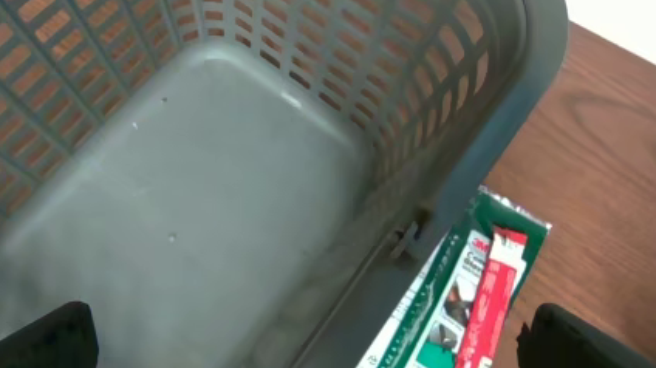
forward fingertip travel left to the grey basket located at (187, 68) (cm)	41.1
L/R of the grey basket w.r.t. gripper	left
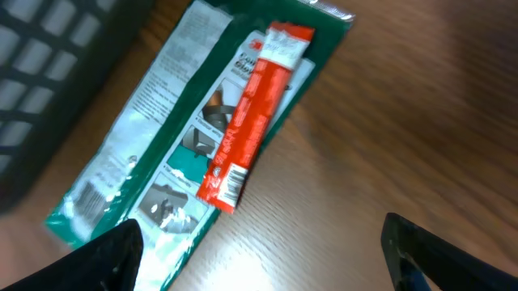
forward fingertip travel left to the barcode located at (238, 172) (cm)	10.5
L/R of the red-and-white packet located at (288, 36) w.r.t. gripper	right
